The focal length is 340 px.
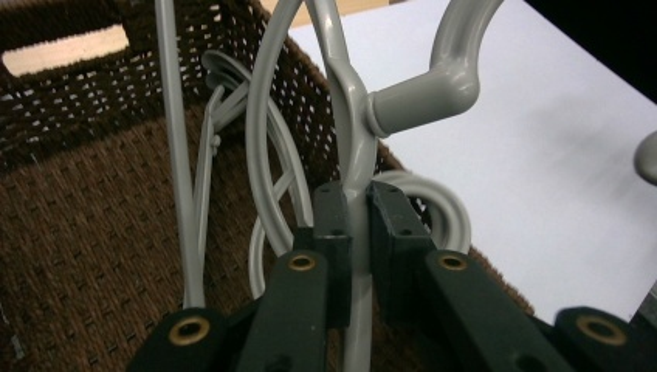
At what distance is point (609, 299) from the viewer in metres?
0.347

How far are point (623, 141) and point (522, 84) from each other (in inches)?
6.68

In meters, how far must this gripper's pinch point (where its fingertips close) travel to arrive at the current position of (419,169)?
0.275

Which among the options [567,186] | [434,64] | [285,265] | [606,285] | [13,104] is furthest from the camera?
[567,186]

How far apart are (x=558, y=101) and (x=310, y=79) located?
1.491ft

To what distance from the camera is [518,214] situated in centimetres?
37.5

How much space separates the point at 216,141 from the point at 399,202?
241 mm

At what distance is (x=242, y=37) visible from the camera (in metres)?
0.292

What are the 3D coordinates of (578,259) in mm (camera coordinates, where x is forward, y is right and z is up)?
(365, 274, -80)

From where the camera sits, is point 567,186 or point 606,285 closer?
point 606,285

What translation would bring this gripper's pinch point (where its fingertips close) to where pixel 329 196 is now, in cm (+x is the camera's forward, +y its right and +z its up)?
(-2.0, -0.9, 0.5)

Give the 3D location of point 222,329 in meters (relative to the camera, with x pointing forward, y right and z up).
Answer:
(0.056, -0.018, -0.024)

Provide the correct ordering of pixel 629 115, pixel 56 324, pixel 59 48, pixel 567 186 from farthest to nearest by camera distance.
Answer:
pixel 629 115
pixel 567 186
pixel 59 48
pixel 56 324

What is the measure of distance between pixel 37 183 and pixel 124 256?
92mm

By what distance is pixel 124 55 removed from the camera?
0.268m

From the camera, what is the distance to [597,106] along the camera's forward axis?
528mm

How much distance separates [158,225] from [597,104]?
0.641 meters

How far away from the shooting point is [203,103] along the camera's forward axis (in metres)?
0.336

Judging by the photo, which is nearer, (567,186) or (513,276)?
(513,276)

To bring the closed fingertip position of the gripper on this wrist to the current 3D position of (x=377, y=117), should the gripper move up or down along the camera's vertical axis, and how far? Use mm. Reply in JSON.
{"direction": "up", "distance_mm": 27}

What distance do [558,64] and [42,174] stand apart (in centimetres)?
71.3

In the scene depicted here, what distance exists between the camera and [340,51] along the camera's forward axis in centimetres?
10.2

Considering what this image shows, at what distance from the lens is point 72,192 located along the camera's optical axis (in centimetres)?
26.2

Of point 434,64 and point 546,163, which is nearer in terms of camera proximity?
point 434,64

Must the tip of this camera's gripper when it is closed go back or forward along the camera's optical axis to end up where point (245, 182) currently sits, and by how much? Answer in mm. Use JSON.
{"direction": "forward", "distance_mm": 192}

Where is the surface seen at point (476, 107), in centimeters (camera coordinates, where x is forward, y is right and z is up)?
(45.0, 19.9, 10.6)

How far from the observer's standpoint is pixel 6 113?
24.2cm
